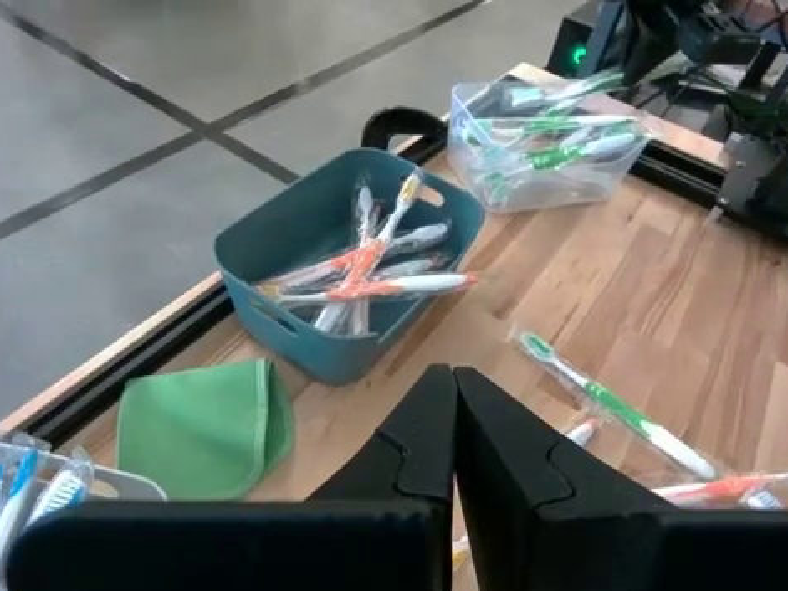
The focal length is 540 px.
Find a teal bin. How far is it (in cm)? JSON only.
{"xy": [291, 231], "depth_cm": 46.1}
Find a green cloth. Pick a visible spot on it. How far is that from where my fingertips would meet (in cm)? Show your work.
Where the fingertips would meet: at (451, 400), depth ≈ 11.0 cm
Green cloth: at (206, 417), depth ≈ 36.4 cm
Ahead = object depth − fingertip depth = 36.4 − 11.0 = 25.4 cm
Right of the fingertips ≈ -14.1 cm
Down from the fingertips ≈ 5.6 cm
Straight-line distance = √(ahead² + right² + down²) = √(25.4² + (-14.1)² + 5.6²) = 29.6 cm
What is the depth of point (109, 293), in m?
1.514
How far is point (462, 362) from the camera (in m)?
0.447
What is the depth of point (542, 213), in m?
0.597
